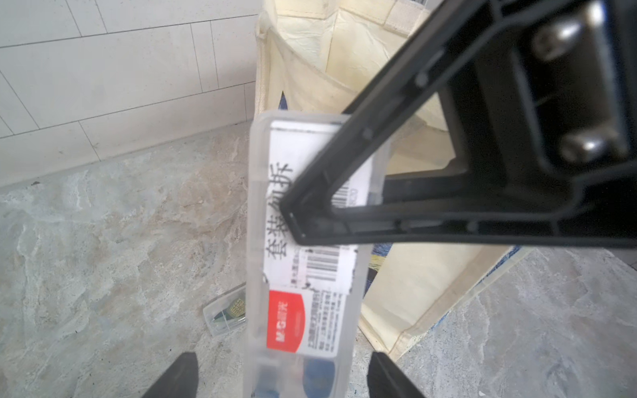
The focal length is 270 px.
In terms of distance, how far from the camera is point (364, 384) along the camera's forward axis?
322 mm

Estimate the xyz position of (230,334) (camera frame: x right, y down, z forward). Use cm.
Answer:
(-11.3, 16.3, 32.6)

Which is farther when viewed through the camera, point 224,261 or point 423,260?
point 224,261

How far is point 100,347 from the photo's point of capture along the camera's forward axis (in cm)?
28.9

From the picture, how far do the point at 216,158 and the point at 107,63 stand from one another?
0.234 meters

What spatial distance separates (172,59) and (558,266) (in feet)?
2.444

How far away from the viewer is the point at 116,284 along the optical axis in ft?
1.105

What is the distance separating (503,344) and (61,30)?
765mm

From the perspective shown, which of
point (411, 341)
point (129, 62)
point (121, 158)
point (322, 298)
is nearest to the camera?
point (322, 298)

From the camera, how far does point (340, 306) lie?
10.3 cm

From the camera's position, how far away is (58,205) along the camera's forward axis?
0.395 m

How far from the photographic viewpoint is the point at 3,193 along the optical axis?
0.389 meters

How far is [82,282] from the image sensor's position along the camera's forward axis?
12.98 inches

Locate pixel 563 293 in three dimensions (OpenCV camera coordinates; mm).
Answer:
(367, 135, 455)

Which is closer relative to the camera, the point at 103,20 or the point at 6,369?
the point at 6,369

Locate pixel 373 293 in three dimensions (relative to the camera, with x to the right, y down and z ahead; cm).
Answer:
(5.7, 9.7, 29.6)

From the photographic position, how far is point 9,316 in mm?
287

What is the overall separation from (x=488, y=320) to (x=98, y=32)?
71.8 centimetres

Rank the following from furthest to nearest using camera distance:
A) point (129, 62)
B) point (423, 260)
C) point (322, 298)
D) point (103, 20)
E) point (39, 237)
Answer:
point (129, 62)
point (103, 20)
point (39, 237)
point (423, 260)
point (322, 298)

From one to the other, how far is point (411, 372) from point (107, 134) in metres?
0.636

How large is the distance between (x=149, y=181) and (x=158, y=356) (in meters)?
0.289

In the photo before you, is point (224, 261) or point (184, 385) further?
point (224, 261)

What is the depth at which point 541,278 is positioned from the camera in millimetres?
466
